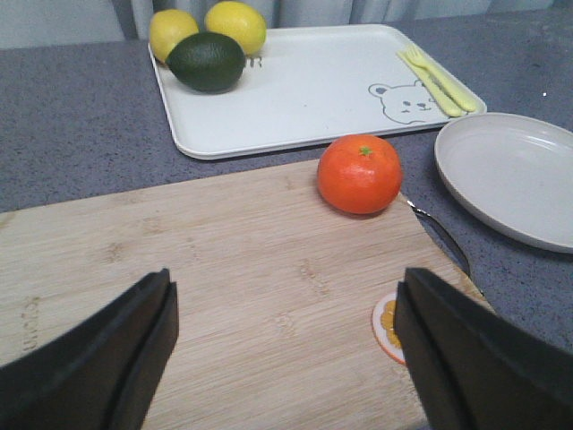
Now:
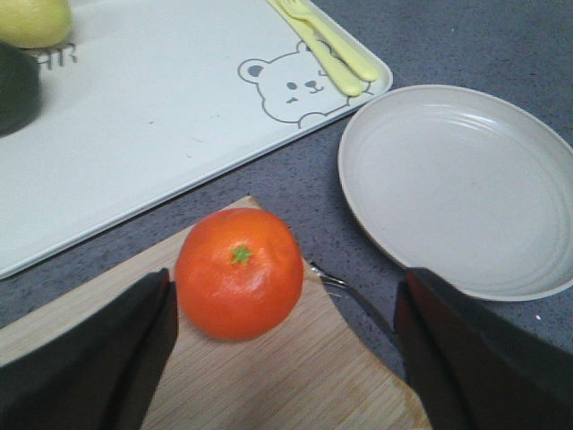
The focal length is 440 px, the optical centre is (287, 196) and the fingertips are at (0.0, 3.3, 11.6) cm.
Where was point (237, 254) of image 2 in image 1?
[363, 150]
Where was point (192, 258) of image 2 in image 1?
[334, 149]
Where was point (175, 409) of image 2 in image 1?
[304, 238]
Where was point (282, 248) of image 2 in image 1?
[391, 156]
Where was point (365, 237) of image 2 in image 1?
[448, 195]
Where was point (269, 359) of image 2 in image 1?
[368, 232]
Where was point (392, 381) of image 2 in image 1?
[452, 266]
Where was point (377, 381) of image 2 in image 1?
[441, 263]
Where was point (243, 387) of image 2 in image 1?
[349, 240]
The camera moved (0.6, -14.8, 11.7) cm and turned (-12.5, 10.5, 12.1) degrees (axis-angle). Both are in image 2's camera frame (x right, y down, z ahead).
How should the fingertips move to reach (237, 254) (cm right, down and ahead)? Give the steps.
In image 1: (363, 150)
Lens distortion: small
Without the rotation = (363, 150) rotated by (12.5, -10.5, -12.1) degrees = (262, 44)
Shift in y = 44 − 254 = -210 px
Pixels from centre = 44 − 196 = -152 px
Depth = (focal length × move down − pixels from centre × move ahead) / shift = (440 × (-14.8) − (-152) × 11.7) / (-210) = (-6512 − (-1778.4)) / (-210) = -4733.6 / (-210) = 22.5 cm
Right of the camera = (x − centre x) × depth / focal length = (237 − 287) × 22.5 / 440 = -2.6 cm
Down from the camera = (y − centre y) × depth / focal length = (254 − 196) × 22.5 / 440 = 3.0 cm
Offset = (right, down, depth) − fingertips = (-2.6, 3.0, 22.5) − (0.0, 3.3, 11.6) = (-2.6, -0.3, 10.9) cm
Would closing now pinch that exact spot? no
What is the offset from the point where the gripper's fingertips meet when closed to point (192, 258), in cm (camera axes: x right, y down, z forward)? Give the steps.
In image 1: (334, 149)
Lens distortion: small
Without the rotation = (334, 149) rotated by (12.5, -10.5, -12.1) degrees = (232, 48)
Shift in y = 48 − 258 = -210 px
Pixels from centre = 48 − 196 = -148 px
Depth = (focal length × move down − pixels from centre × move ahead) / shift = (440 × (-14.8) − (-148) × 11.7) / (-210) = (-6512 − (-1731.6)) / (-210) = -4780.4 / (-210) = 22.8 cm
Right of the camera = (x − centre x) × depth / focal length = (192 − 287) × 22.8 / 440 = -4.9 cm
Down from the camera = (y − centre y) × depth / focal length = (258 − 196) × 22.8 / 440 = 3.2 cm
Offset = (right, down, depth) − fingertips = (-4.9, 3.2, 22.8) − (0.0, 3.3, 11.6) = (-4.9, -0.1, 11.2) cm
Would closing now pinch that exact spot? no
